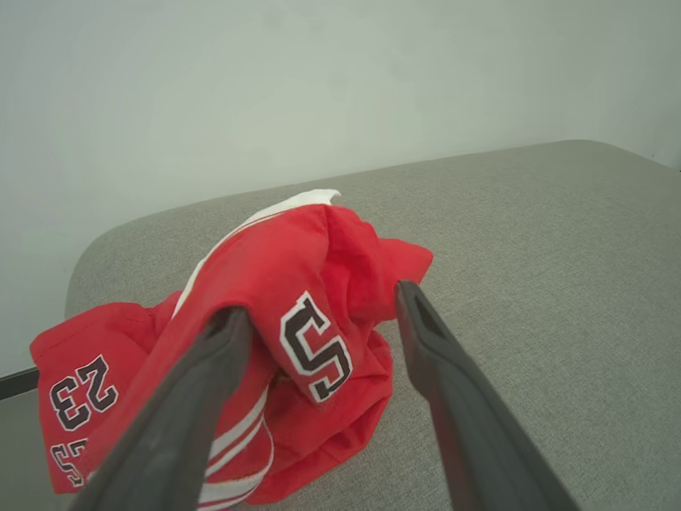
**How far is it from the surface at (x=601, y=262) over to the surface at (x=428, y=147) in centimetres?**
30.9 cm

**whether the surface at (x=475, y=177) is farther from the viewer than the surface at (x=359, y=200)**
yes

**Would you say the surface at (x=35, y=239) sits under 30 cm away from the camera?**
no

**Roughly how far is the surface at (x=374, y=147) from the surface at (x=485, y=53) in the actual scene in centimetres?**
19.9 cm

**Where along the depth axis is the surface at (x=374, y=147), counting from the camera in centimetres?**
52.6 cm

**Camera-to-surface at (x=428, y=147) range in centimetres?**
56.6 cm

